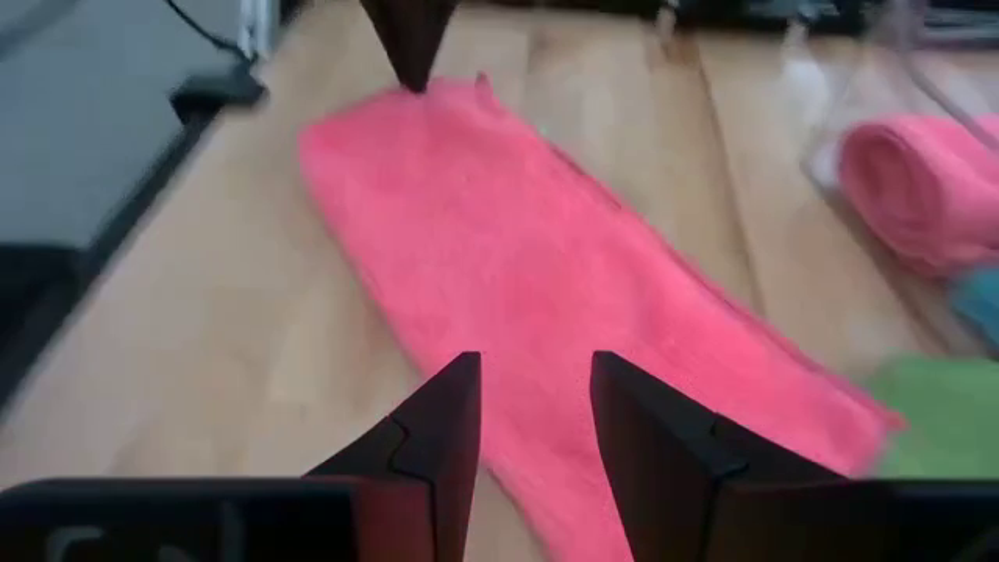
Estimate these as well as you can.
If the robot shifts sideways to the camera's left, does it go toward or away from the pink towel at (917,169)?
Away from
To find the blue cloth at (976,286) in a copy of this photo flipped top-to-bottom, should you look on the left or right?
Right
